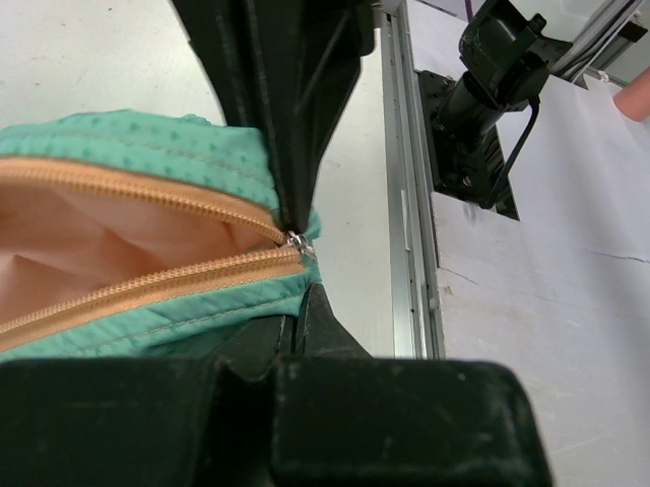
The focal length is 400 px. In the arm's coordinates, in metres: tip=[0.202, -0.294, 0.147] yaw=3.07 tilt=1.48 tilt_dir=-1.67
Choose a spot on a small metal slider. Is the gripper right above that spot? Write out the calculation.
Small metal slider: at (297, 242)
Spot straight below the gripper: (243, 383)
Offset right in the image ≈ -0.010 m (measured in the arm's xy plane; from this camera angle, the point appears right of the landing spot)
Offset up in the image ≈ 0.002 m
Image right, in the arm's axes = (cos(yaw), sin(yaw)) = (cos(3.07), sin(3.07)) = (-0.997, 0.072)
Image up, in the arm's axes = (-sin(yaw), cos(yaw)) = (-0.072, -0.997)
Move = offset right × image right + offset up × image up = -0.010 × (-0.997, 0.072) + 0.002 × (-0.072, -0.997) = (0.010, -0.003) m
Goal = tip + move = (0.202, -0.294) + (0.010, -0.003) = (0.212, -0.297) m
Length of the move = √(0.010² + (-0.003)²) = 0.010 m
Lined up (within 0.02 m)? 0.010 < 0.02, so yes
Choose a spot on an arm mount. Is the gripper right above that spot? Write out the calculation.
Arm mount: at (477, 113)
Spot straight below the gripper: (243, 383)
Offset right in the image ≈ 0.209 m
Offset up in the image ≈ 0.288 m
Image right, in the arm's axes = (cos(yaw), sin(yaw)) = (cos(3.07), sin(3.07)) = (-0.997, 0.072)
Image up, in the arm's axes = (-sin(yaw), cos(yaw)) = (-0.072, -0.997)
Move = offset right × image right + offset up × image up = 0.209 × (-0.997, 0.072) + 0.288 × (-0.072, -0.997) = (-0.229, -0.272) m
Goal = tip + move = (0.202, -0.294) + (-0.229, -0.272) = (-0.027, -0.566) m
Length of the move = √((-0.229)² + (-0.272)²) = 0.356 m
Lined up (within 0.02 m)? 0.356 ≥ 0.02, so no
